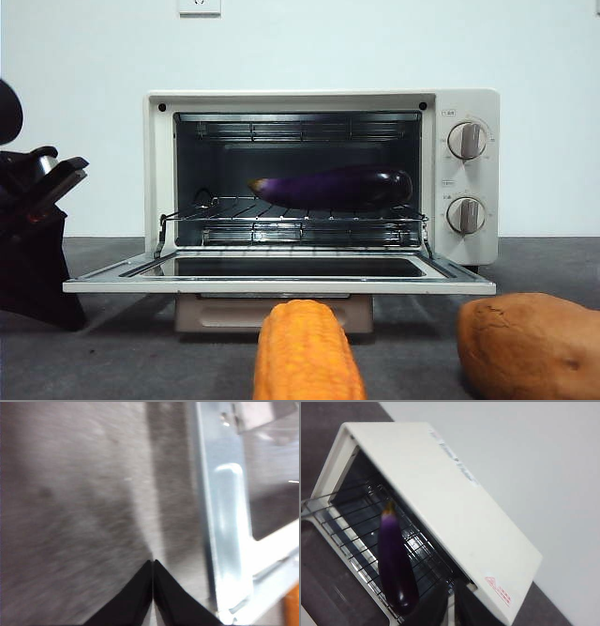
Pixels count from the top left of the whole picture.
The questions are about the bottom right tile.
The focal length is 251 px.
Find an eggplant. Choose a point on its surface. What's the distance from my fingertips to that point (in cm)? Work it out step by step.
Where the fingertips would meet: pixel (451, 587), depth ≈ 12.3 cm
Eggplant: pixel (396, 567), depth ≈ 37.2 cm
Ahead = object depth − fingertip depth = 37.2 − 12.3 = 24.9 cm
Right of the fingertips ≈ -8.0 cm
Down from the fingertips ≈ 3.1 cm
Distance = √(ahead² + right² + down²) = √(24.9² + (-8.0)² + 3.1²) = 26.3 cm
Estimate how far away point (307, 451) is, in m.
0.559
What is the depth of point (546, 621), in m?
0.716
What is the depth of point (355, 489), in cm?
50.1
